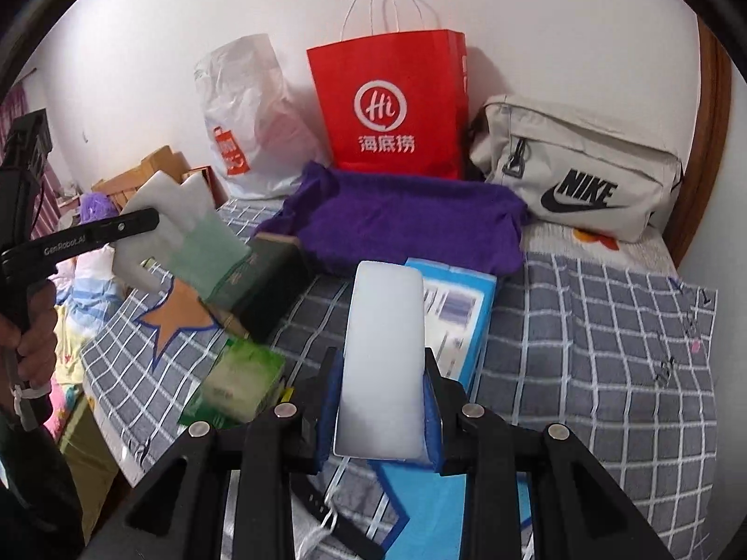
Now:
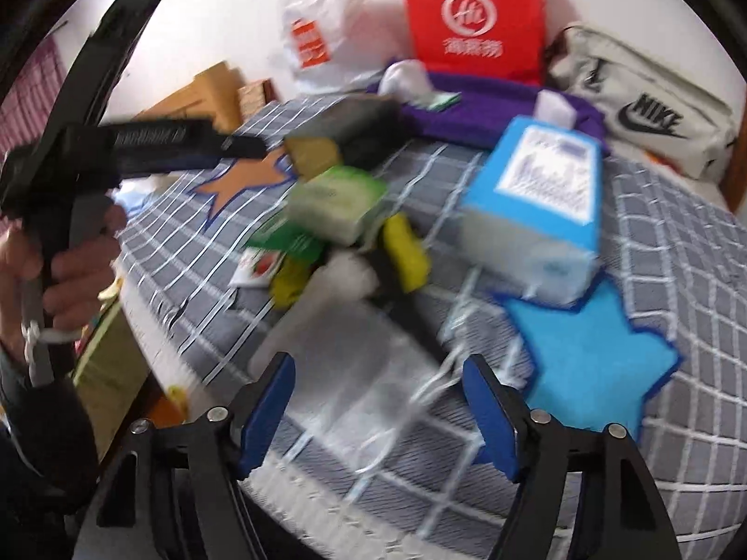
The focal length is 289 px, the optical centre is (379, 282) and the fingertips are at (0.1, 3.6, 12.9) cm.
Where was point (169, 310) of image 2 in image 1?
[137, 448]
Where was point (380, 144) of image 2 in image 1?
[285, 294]
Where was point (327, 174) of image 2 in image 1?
[228, 357]
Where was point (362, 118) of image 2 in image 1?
[261, 276]
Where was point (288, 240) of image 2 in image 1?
[210, 416]
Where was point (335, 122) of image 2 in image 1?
[236, 285]
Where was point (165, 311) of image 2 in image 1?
[134, 447]
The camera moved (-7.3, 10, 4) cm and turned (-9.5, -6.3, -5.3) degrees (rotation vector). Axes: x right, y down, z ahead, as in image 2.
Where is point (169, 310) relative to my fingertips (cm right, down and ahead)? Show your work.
Match in image 1: (137, 448)
Lens distortion: too large to triangulate
Depth ≈ 21.9 cm
Right of the camera ≈ -19.9 cm
Down from the camera ≈ 2.7 cm
From the fingertips = (right, down, depth) - fingertips = (-19.9, 2.7, 21.9) - (0.1, 3.6, 12.9) = (-20.0, -0.9, 9.0) cm
Between the fingers? no
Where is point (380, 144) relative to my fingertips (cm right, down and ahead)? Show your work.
Match in image 1: (285, 294)
Lens distortion: too large to triangulate
Depth ≈ 28.2 cm
Right of the camera ≈ 0.1 cm
Down from the camera ≈ -14.7 cm
From the fingertips = (right, down, depth) - fingertips = (0.1, -14.7, 28.2) - (0.1, 3.6, 12.9) = (0.0, -18.3, 15.3) cm
Between the fingers? no
